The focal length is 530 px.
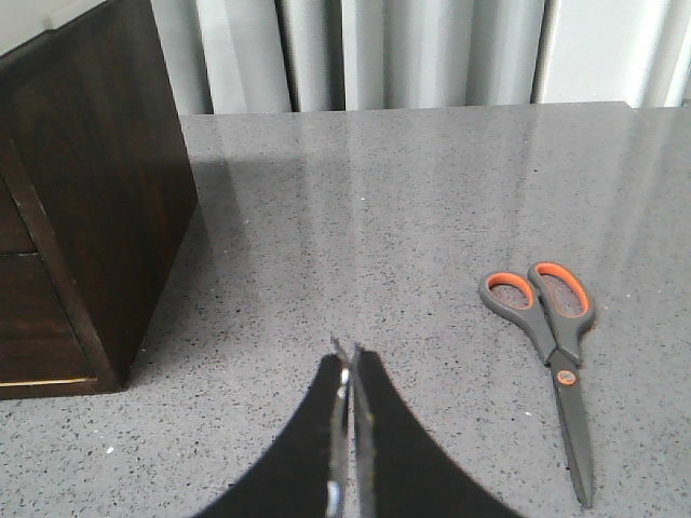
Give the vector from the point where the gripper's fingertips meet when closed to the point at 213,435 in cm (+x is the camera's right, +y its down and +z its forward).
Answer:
(-8.2, 8.1, 20.2)

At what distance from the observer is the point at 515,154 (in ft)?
1.98

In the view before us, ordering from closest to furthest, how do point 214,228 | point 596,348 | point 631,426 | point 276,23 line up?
point 631,426, point 596,348, point 214,228, point 276,23

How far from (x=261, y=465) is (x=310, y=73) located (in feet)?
2.27

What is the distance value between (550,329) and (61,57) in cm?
34.7

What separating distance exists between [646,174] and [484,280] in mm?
268

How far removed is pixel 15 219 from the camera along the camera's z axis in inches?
10.53

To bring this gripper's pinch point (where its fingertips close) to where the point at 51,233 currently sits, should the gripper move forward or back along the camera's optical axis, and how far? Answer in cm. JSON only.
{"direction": "forward", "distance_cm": 15.7}

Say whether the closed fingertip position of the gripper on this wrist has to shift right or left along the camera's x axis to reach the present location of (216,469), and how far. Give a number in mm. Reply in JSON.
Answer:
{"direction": "left", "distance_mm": 76}

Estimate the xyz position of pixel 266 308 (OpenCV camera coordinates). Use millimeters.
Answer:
(-65, 47, 410)

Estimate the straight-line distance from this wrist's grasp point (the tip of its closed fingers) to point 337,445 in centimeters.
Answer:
3.8

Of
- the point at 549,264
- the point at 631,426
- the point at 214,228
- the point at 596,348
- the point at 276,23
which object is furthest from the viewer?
the point at 276,23

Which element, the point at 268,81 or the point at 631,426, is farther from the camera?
the point at 268,81

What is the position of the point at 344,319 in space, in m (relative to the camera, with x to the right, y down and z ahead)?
(-0.004, 0.054, 0.395)

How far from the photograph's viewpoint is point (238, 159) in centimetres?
62.6

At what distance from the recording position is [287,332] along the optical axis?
38.6 centimetres

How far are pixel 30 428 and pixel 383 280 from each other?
261mm

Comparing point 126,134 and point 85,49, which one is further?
point 126,134

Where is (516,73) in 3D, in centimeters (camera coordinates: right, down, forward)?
(22.1, -23.0, 70.5)

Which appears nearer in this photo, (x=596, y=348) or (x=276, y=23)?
(x=596, y=348)

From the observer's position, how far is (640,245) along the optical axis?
1.486 feet

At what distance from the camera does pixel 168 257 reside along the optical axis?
0.45m

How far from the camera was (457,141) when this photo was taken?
2.097 feet

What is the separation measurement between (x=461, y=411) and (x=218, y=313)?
0.637 ft

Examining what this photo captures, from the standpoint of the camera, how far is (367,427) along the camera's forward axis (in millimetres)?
83

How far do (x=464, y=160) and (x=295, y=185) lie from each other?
0.19m

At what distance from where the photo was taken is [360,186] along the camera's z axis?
56.1 cm
